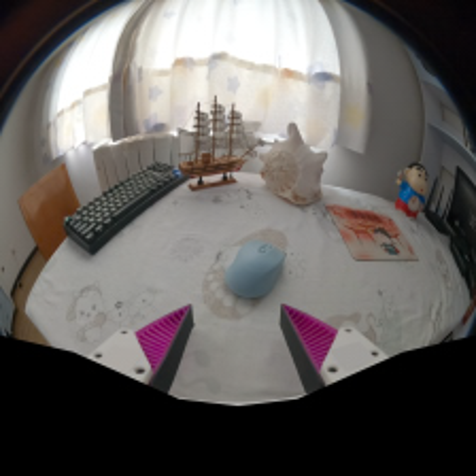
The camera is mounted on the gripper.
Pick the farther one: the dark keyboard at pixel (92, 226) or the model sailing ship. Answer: Of the dark keyboard at pixel (92, 226) and the model sailing ship, the one sitting further away is the model sailing ship.
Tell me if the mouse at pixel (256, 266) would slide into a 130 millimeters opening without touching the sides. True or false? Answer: True
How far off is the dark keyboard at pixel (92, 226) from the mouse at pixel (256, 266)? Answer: A string stretched from the mouse at pixel (256, 266) to the dark keyboard at pixel (92, 226) would measure 290 millimeters.
